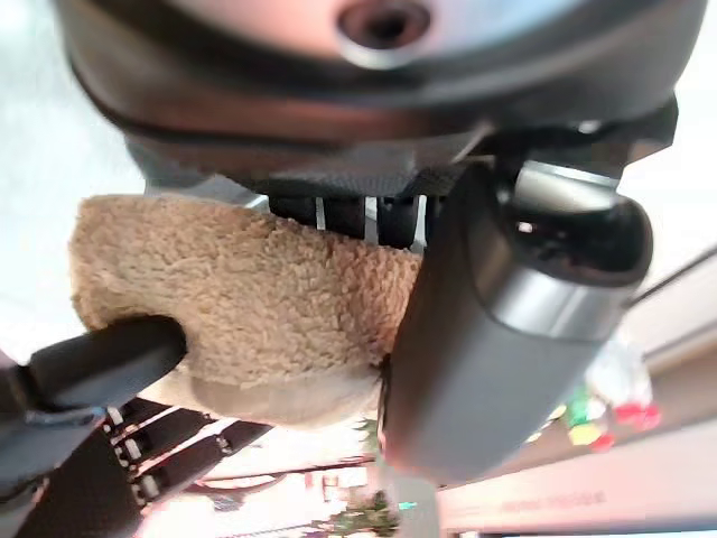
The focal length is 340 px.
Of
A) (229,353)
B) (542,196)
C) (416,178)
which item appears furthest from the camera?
(229,353)

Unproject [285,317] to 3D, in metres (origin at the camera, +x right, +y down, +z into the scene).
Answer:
(-0.030, 0.011, 0.110)

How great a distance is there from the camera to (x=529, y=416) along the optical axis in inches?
2.88

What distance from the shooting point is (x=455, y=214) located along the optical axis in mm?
64

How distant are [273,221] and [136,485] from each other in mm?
177

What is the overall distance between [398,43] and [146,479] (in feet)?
0.784

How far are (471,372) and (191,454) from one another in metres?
0.202

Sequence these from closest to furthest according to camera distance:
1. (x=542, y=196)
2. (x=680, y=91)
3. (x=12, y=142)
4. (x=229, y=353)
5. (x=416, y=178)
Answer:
(x=542, y=196) < (x=416, y=178) < (x=229, y=353) < (x=680, y=91) < (x=12, y=142)

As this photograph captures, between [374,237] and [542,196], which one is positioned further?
[374,237]

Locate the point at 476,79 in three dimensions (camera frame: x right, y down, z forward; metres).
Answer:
(0.013, -0.028, 0.046)

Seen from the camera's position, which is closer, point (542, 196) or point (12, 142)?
point (542, 196)

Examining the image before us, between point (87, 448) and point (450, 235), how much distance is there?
0.723 ft

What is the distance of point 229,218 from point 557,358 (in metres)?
0.099

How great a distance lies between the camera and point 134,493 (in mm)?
184

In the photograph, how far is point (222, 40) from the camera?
0.141 feet

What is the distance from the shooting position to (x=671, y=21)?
4.0 centimetres

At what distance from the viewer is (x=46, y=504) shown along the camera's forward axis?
6.15 inches

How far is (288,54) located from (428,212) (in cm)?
7.4

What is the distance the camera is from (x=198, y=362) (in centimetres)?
11.2

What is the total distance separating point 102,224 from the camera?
104 millimetres

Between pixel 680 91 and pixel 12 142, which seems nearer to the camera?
pixel 680 91

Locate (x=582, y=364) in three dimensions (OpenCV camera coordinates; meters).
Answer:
(0.038, 0.015, 0.064)

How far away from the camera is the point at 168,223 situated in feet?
0.341
